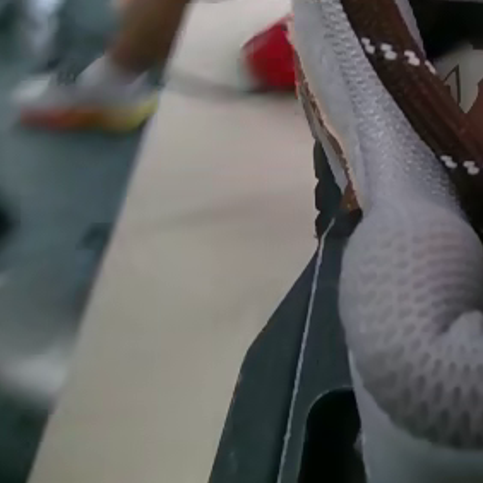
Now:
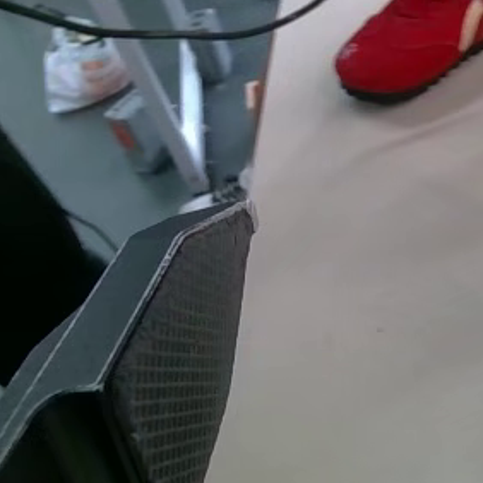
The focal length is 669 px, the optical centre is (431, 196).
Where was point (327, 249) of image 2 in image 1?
[208, 198]
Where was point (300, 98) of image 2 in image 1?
[211, 60]
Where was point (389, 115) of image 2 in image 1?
[282, 102]
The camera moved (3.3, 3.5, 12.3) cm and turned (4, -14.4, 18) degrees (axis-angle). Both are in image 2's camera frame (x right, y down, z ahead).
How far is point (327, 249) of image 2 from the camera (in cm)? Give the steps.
In image 1: (208, 198)
Lens distortion: small
Corrected for the turn = (208, 198) rotated by (-4, 14.4, -18) degrees = (399, 283)
Disparity in x = 399 - 327 = 72 px
Pixels from centre = 399 - 431 = -32 px
Depth = (focal length * move right - pixels from centre * move ahead) / disparity = (669 * 3.3 - (-32) * 12.3) / 72 = (2207.7 - (-393.6)) / 72 = 2601.3 / 72 = 36.1 cm
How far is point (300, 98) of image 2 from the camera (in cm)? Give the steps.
In image 1: (211, 60)
Lens distortion: small
Corrected for the turn = (211, 60) rotated by (-4, 14.4, -18) degrees = (363, 158)
Disparity in x = 363 - 300 = 63 px
Pixels from centre = 363 - 431 = -68 px
Depth = (focal length * move right - pixels from centre * move ahead) / disparity = (669 * 3.3 - (-68) * 12.3) / 63 = (2207.7 - (-836.4)) / 63 = 3044.1 / 63 = 48.3 cm
